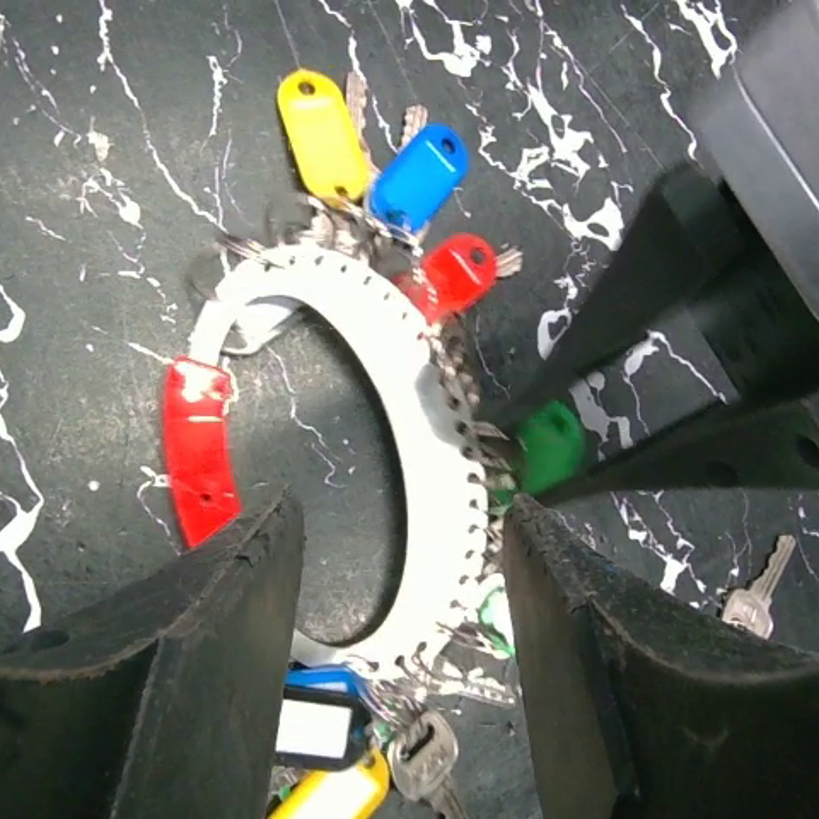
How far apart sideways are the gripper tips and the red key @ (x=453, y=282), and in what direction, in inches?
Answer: right 0.6 inches
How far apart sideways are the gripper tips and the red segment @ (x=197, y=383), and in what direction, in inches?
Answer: left 2.4 inches
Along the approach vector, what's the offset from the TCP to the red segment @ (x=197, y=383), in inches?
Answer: approx. 2.5 inches
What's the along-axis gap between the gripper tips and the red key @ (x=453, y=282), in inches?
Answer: approx. 4.4 inches
